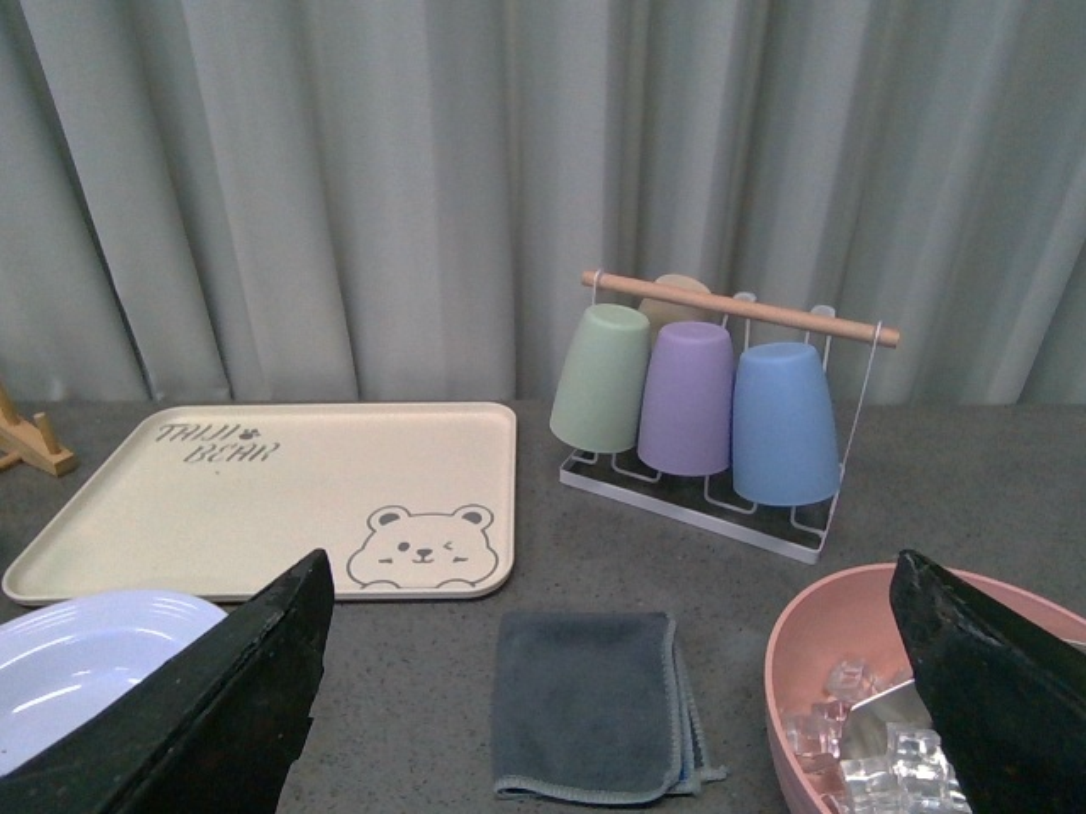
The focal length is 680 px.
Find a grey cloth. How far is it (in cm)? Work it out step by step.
Location: (594, 716)
Edges: (492, 708), (694, 708)
Apparent size = 694 - 492 = 202 px
Actual size ≈ 12.3 cm
Depth = focal length * actual size / apparent size = 680 * 12.3 / 202 = 41.4 cm
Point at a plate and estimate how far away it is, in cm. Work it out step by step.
Location: (212, 499)
Edges: (65, 505), (513, 499)
Apparent size = sqrt((513 - 65)^2 + (505 - 499)^2) = 448 px
Actual size ≈ 39.6 cm
Depth = focal length * actual size / apparent size = 680 * 39.6 / 448 = 60.1 cm
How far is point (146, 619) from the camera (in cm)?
44.4
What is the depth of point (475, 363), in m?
0.744
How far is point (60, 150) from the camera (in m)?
0.624
